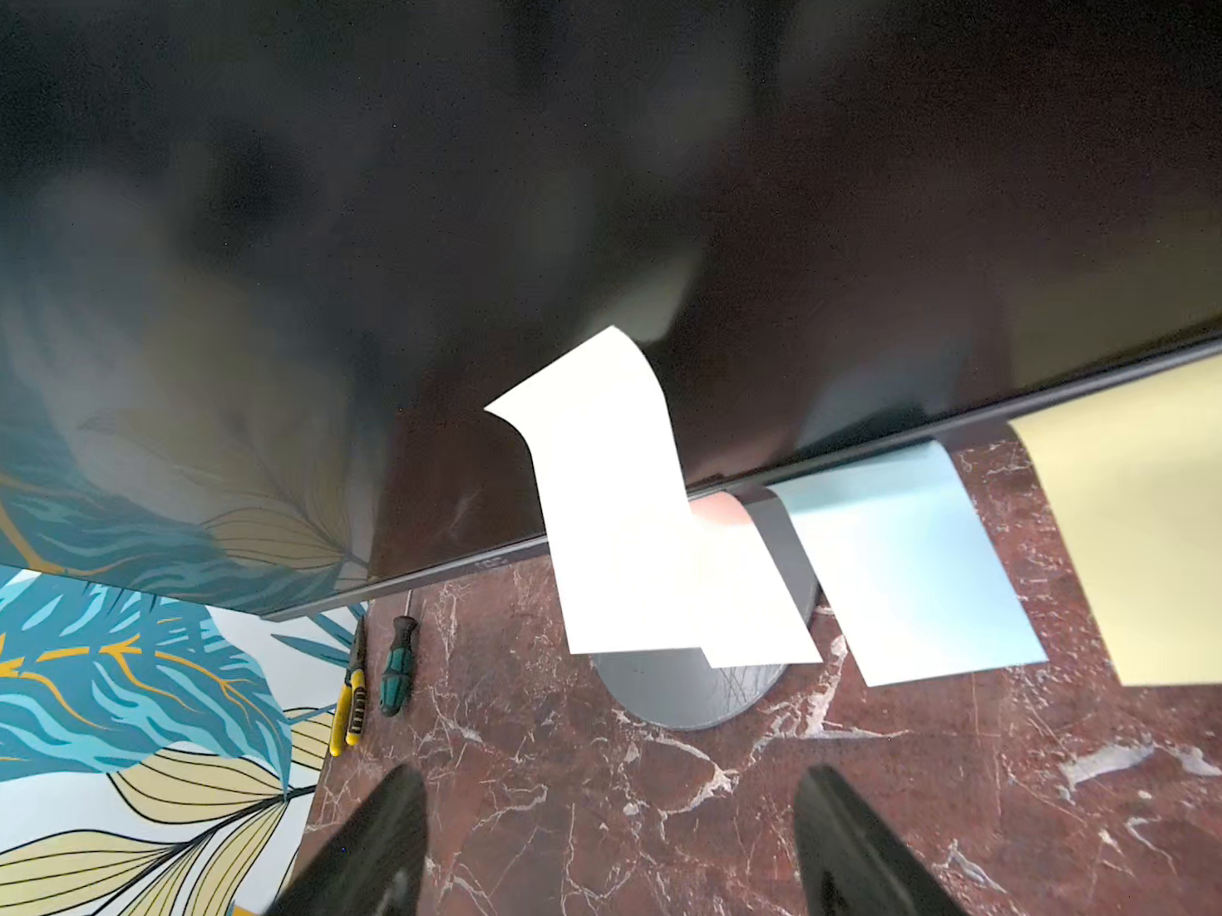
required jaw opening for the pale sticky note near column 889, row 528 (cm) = 5.0
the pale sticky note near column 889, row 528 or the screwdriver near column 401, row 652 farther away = screwdriver
